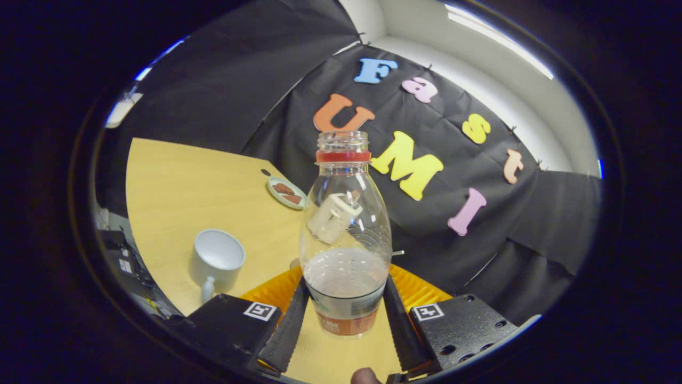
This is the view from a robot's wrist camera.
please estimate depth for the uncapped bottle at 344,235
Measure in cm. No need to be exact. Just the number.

9

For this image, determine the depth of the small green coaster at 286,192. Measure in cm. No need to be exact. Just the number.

66

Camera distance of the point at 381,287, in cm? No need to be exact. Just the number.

10

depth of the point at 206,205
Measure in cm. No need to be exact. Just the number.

36

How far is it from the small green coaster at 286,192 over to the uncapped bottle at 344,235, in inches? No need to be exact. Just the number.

24

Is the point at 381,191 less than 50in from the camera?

Yep.

